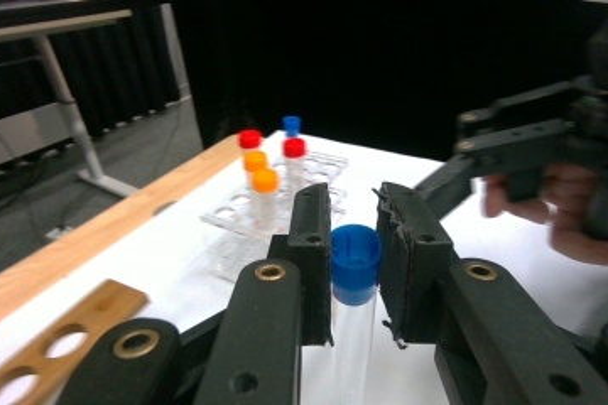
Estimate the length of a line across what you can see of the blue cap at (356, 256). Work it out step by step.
Real size ≈ 2.1 cm
Edges: (356, 225), (356, 304)
Size in pixels = 304 - 225 = 79 px
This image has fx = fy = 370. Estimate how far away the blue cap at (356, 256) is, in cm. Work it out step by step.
Depth = focal length · real size / size in pixels = 370 · 2.1 / 79 = 9.8 cm
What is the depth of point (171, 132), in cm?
221.5
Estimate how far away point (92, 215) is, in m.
1.522
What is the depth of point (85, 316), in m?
0.221
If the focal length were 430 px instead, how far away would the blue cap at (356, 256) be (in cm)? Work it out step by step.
Depth = focal length · real size / size in pixels = 430 · 2.1 / 79 = 11.4 cm
